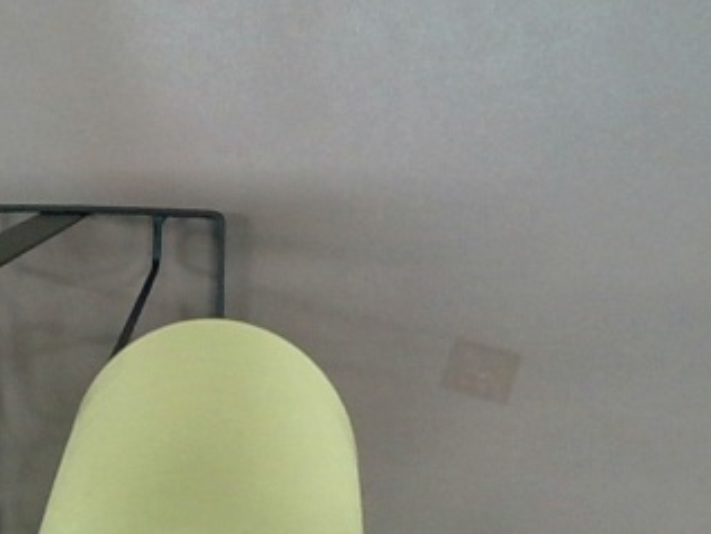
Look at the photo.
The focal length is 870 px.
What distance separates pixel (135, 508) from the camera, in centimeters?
Somewhere near 13 cm.
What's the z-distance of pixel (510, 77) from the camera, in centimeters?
Its depth is about 36 cm.
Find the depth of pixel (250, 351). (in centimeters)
It's 19 cm away.
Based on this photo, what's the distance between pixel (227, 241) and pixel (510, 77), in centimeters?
Best guess: 13 cm.
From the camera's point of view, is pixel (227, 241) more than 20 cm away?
yes
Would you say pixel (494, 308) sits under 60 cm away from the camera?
yes
